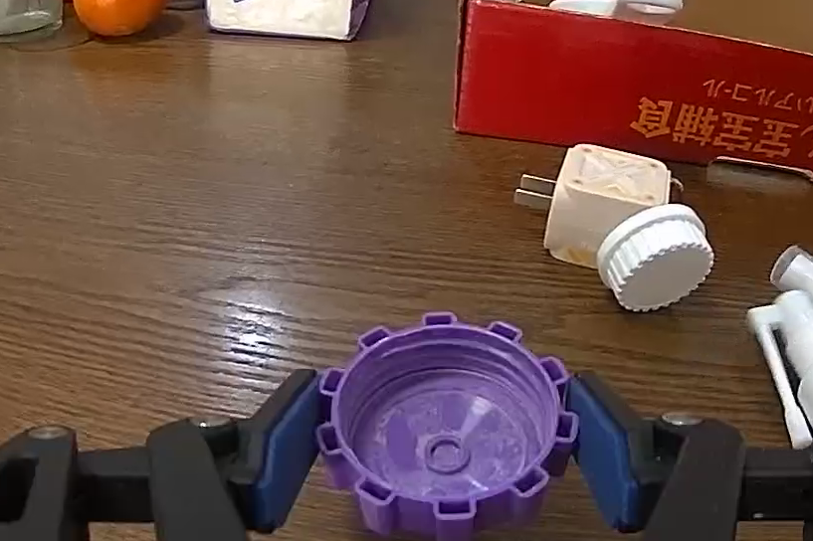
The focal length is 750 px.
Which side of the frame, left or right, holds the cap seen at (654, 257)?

right

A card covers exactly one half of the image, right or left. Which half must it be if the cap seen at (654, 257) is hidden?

right

